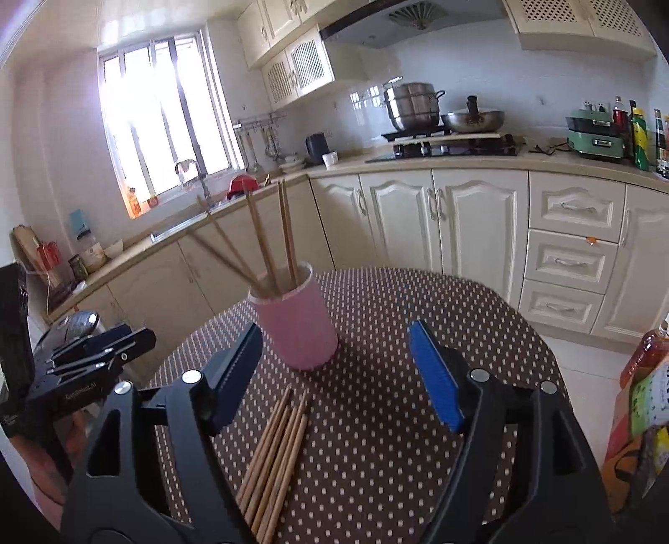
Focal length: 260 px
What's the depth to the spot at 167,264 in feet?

around 3.4 feet

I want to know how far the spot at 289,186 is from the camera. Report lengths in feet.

around 4.8 feet

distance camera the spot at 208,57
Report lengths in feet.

around 4.6 feet

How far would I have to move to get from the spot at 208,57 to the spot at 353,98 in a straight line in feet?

around 4.1 feet

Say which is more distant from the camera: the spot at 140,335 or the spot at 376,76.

the spot at 376,76

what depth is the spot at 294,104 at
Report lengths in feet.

around 5.9 feet

